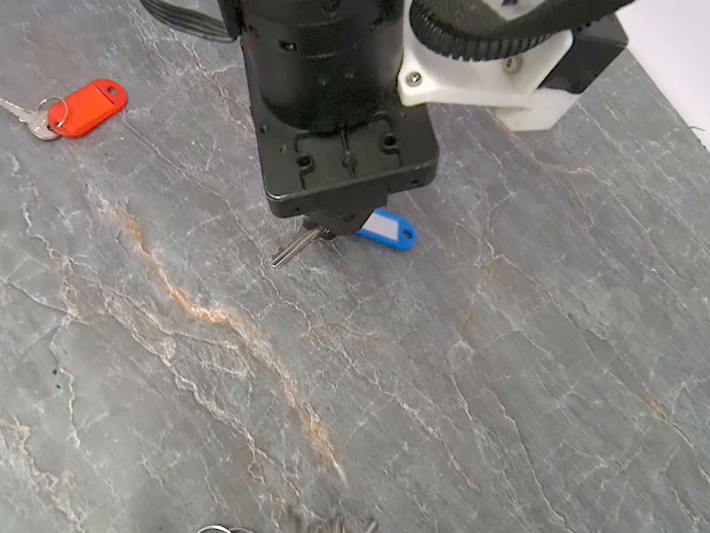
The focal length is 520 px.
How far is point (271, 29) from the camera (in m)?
0.160
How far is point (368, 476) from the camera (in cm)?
25.0
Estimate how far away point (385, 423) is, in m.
0.263
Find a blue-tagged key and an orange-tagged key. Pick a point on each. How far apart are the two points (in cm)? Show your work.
Blue-tagged key: at (389, 228), depth ≈ 30.2 cm
Orange-tagged key: at (100, 99), depth ≈ 29.6 cm
Difference across the image ≈ 17.8 cm
Depth difference = 30.2 - 29.6 = 0.6 cm
Total distance = √(difference across the image² + depth difference²) = √(17.8² + 0.6²) = 17.8 cm
